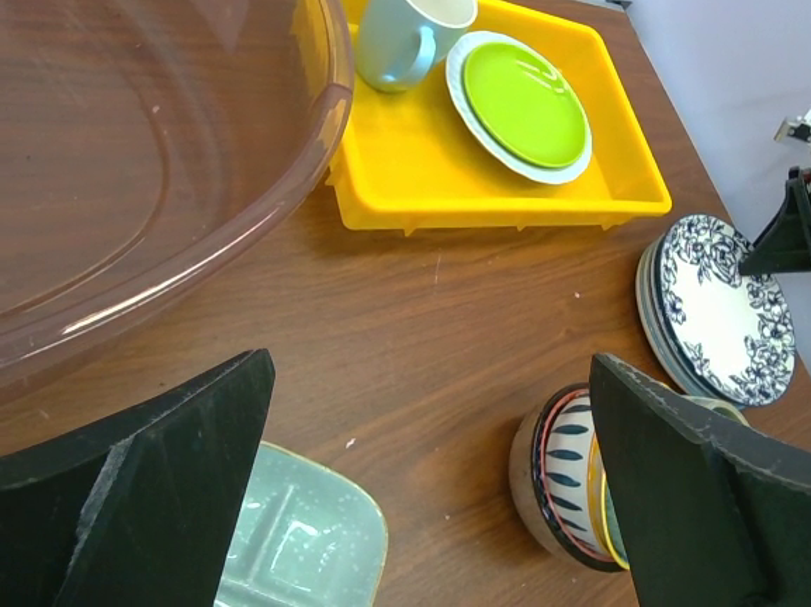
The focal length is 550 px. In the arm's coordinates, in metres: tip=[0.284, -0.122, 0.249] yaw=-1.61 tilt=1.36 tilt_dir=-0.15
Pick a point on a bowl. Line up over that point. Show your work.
Bowl: pixel (176, 69)
Going straight down, the gripper lands at: (247, 475)
Error right in the image ≈ -0.103 m
Error up in the image ≈ 0.279 m
Image right, in the arm's axes = (cos(yaw), sin(yaw)) = (cos(-1.61), sin(-1.61)) = (-0.039, -0.999)
Image up, in the arm's axes = (-sin(yaw), cos(yaw)) = (0.999, -0.039)
Move = error right × image right + error up × image up = -0.103 × (-0.039, -0.999) + 0.279 × (0.999, -0.039) = (0.283, 0.092) m
Target = tip + move = (0.284, -0.122) + (0.283, 0.092) = (0.567, -0.030) m
Distance to move = √(0.283² + 0.092²) = 0.298 m
Lined up to begin with (within 0.02 m)? 0.298 ≥ 0.02, so no
